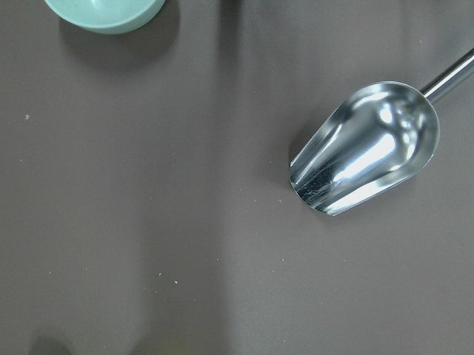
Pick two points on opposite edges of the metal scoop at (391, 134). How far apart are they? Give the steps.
Real size ~ 9.8 cm
Edge pixels: (367, 86), (413, 176)
Size in the image = sqrt((413 - 367)**2 + (176 - 86)**2) = 101 px
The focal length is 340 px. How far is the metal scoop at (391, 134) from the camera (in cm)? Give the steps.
Depth = focal length * real size / size in the image = 340 * 9.8 / 101 = 33.0 cm
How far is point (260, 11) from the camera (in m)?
0.369
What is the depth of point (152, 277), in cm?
36.8
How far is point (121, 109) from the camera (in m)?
0.374
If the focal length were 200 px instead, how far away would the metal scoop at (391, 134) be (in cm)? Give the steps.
Depth = focal length * real size / size in the image = 200 * 9.8 / 101 = 19.4 cm
